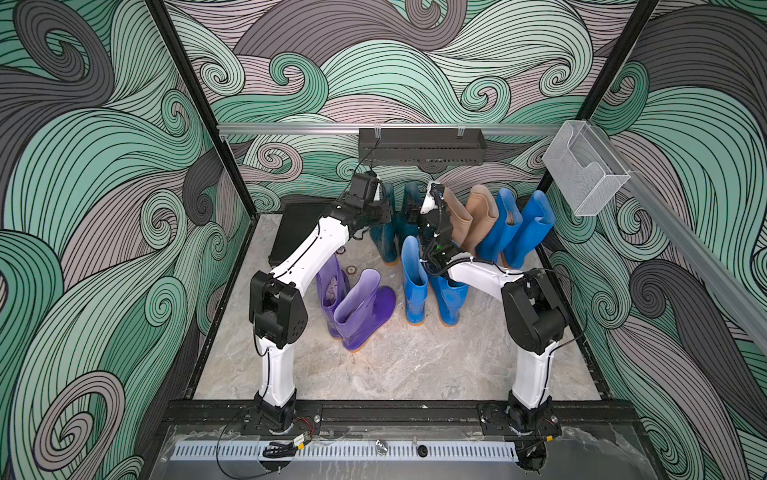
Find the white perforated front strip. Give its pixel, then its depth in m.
(302, 452), 0.712 m
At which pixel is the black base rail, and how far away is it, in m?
(309, 415), 0.751 m
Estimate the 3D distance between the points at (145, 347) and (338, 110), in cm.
84.6
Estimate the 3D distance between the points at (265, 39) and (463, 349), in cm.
104.3
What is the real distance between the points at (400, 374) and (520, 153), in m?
0.87
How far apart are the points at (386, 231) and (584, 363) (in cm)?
69.4
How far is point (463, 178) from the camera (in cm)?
116.1
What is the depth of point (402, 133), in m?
0.95
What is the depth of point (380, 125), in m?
0.97
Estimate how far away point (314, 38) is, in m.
0.79
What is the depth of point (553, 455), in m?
0.71
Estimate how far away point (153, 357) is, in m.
0.74
